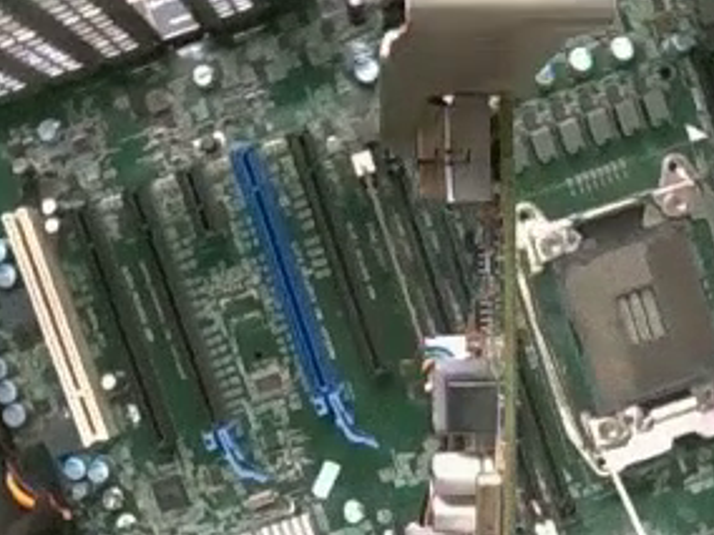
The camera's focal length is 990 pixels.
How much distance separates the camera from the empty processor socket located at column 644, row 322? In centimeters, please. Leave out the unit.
35.4

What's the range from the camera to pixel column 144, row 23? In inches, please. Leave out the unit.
13.0

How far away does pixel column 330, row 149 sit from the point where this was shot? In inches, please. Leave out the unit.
14.1

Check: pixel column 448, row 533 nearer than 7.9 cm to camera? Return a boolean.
false

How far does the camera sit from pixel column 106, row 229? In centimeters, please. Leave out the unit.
36.2

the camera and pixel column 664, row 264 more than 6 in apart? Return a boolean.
true

